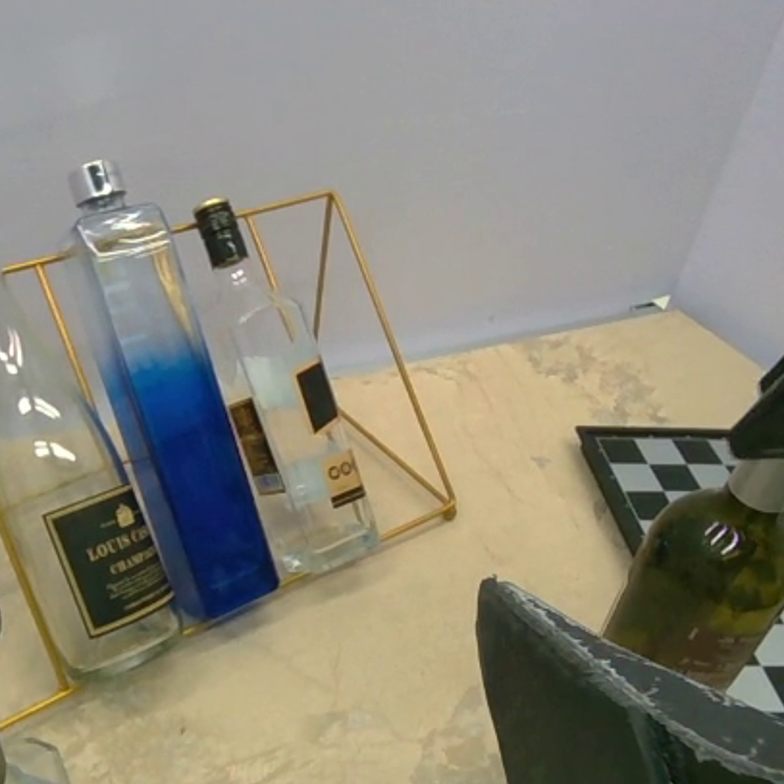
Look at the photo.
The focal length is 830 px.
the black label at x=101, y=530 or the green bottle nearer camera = green bottle
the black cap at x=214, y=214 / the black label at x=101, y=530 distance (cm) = 24.7
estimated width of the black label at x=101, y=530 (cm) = 5.6
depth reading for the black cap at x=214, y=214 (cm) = 59.6
